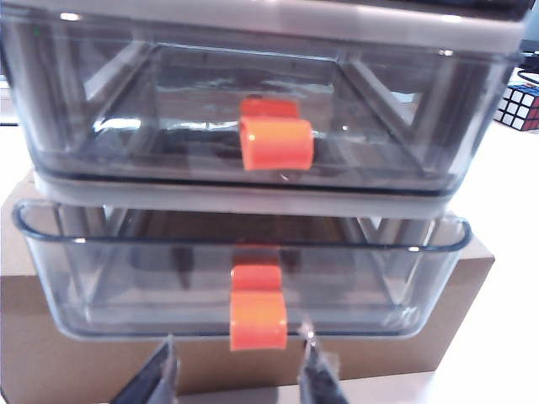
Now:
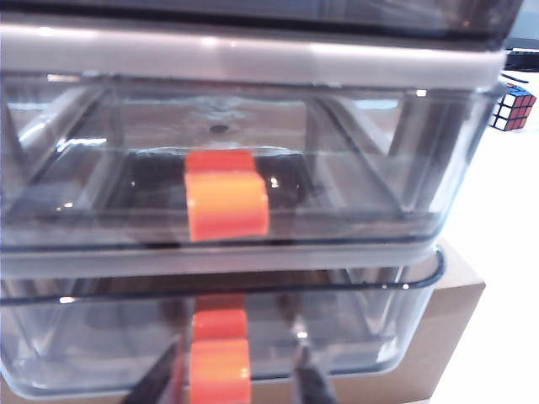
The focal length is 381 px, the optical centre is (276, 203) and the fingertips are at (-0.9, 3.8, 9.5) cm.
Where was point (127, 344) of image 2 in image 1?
[168, 289]
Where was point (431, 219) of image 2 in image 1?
[450, 178]
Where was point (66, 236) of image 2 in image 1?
[123, 169]
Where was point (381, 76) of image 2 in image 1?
[412, 36]
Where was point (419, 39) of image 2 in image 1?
[449, 6]
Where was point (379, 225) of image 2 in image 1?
[403, 180]
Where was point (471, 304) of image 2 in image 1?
[479, 277]
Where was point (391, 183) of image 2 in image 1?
[413, 149]
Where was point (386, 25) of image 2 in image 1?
out of view
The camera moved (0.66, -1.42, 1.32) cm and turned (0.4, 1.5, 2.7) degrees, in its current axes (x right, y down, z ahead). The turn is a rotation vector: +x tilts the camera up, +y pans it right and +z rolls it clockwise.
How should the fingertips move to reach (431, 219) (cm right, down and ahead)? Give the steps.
Match in image 1: (450, 178)
Lens distortion: small
Without the rotation = (450, 178) rotated by (-0.4, -1.5, -2.7) degrees = (437, 173)
Disparity in y = 173 − 219 = -46 px
Pixels from centre = 173 − 203 = -30 px
Depth = (focal length × move down − pixels from centre × move ahead) / disparity = (381 × (-1.42) − (-30) × 1.32) / (-46) = (-541.02 − (-39.6)) / (-46) = -501.42 / (-46) = 10.9 cm
Right of the camera = (x − centre x) × depth / focal length = (431 − 276) × 10.9 / 381 = 4.4 cm
Down from the camera = (y − centre y) × depth / focal length = (219 − 203) × 10.9 / 381 = 0.5 cm
From the fingertips = (right, down, depth) − fingertips = (4.4, 0.5, 10.9) − (-0.9, 3.8, 9.5) = (5.3, -3.3, 1.4) cm
Between the fingers? no
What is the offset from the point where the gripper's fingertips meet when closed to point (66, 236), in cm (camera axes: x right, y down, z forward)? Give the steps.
Match in image 1: (123, 169)
Lens distortion: small
Without the rotation = (123, 169) rotated by (-0.4, -1.5, -2.7) degrees = (110, 179)
Disparity in y = 179 − 236 = -57 px
Pixels from centre = 179 − 203 = -24 px
Depth = (focal length × move down − pixels from centre × move ahead) / disparity = (381 × (-1.42) − (-24) × 1.32) / (-57) = (-541.02 − (-31.68)) / (-57) = -509.34 / (-57) = 8.9 cm
Right of the camera = (x − centre x) × depth / focal length = (66 − 276) × 8.9 / 381 = -4.9 cm
Down from the camera = (y − centre y) × depth / focal length = (236 − 203) × 8.9 / 381 = 0.8 cm
From the fingertips = (right, down, depth) − fingertips = (-4.9, 0.8, 8.9) − (-0.9, 3.8, 9.5) = (-4.0, -3.0, -0.6) cm
Between the fingers? no
